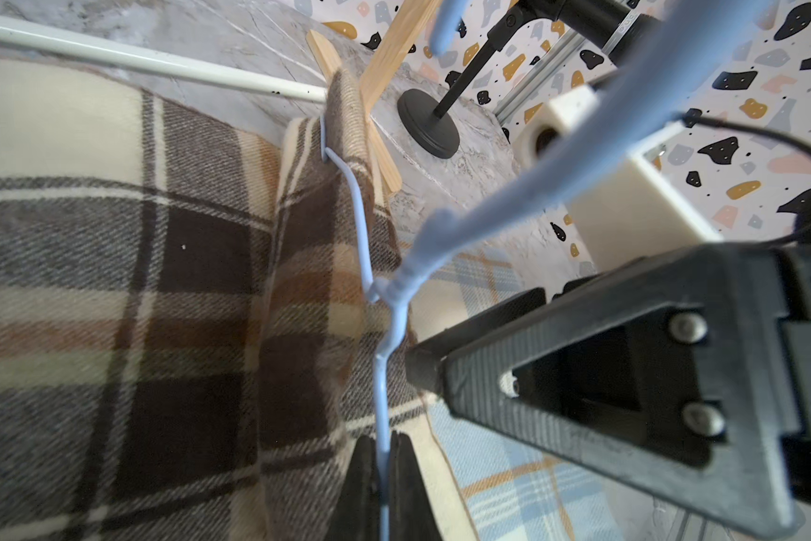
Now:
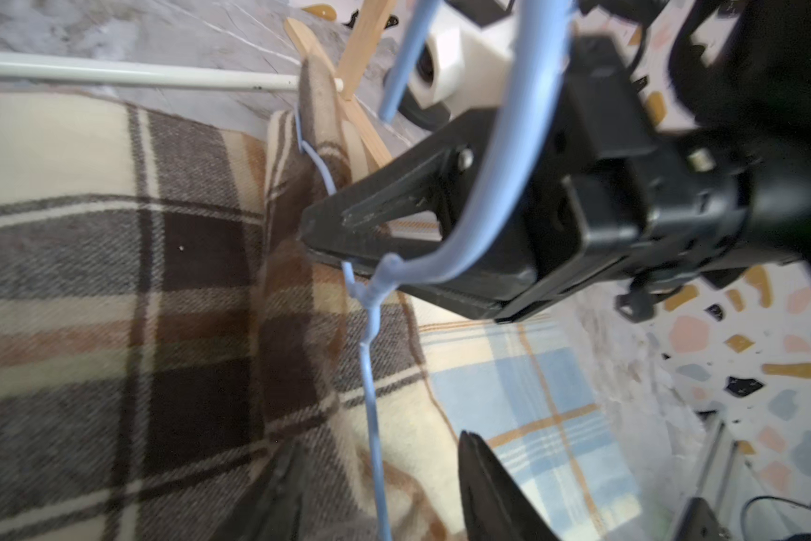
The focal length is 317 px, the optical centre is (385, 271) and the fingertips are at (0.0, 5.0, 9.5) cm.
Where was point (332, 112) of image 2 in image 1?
[362, 128]
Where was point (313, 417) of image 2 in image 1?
[321, 450]
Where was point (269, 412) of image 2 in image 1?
[266, 439]
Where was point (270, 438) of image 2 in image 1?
[261, 469]
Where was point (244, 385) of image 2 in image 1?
[235, 403]
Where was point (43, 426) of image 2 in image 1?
[1, 434]
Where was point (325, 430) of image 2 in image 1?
[332, 465]
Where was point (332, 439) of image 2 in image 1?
[339, 476]
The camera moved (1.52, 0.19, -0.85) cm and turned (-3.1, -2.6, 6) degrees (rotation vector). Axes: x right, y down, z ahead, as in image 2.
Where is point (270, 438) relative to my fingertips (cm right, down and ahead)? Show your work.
Match in image 1: (261, 469)
Lens distortion: small
With the camera's turn undone = (261, 469) rotated by (3.1, 2.6, -6) degrees = (300, 454)
Shift in x = 300 - 270 = 30 px
Pixels from centre = 300 - 385 = -85 px
Depth = (focal length × move right - pixels from centre × move ahead) / shift = (317 × 1.52 - (-85) × (-0.85)) / 30 = (481.84 - 72.25) / 30 = 409.59 / 30 = 13.7 cm
Right of the camera ≈ -5.0 cm
Down from the camera ≈ 6.8 cm
From the fingertips = (right, down, depth) - fingertips = (-5.0, 6.8, 13.7) - (0.0, 5.0, 9.5) = (-5.0, 1.8, 4.2) cm
Would the fingertips close on that exact spot? no
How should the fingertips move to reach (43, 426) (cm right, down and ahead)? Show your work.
Match in image 1: (1, 434)
Lens distortion: small
With the camera's turn undone = (1, 434) rotated by (3.1, 2.6, -6) degrees = (61, 441)
Shift in x = 61 - 43 = 18 px
Pixels from centre = 61 - 385 = -324 px
Depth = (focal length × move right - pixels from centre × move ahead) / shift = (317 × 1.52 - (-324) × (-0.85)) / 18 = (481.84 - 275.4) / 18 = 206.44 / 18 = 11.5 cm
Right of the camera ≈ -12.5 cm
Down from the camera ≈ 5.3 cm
From the fingertips = (right, down, depth) - fingertips = (-12.5, 5.3, 11.5) - (0.0, 5.0, 9.5) = (-12.5, 0.3, 2.0) cm
Would the fingertips close on that exact spot? no
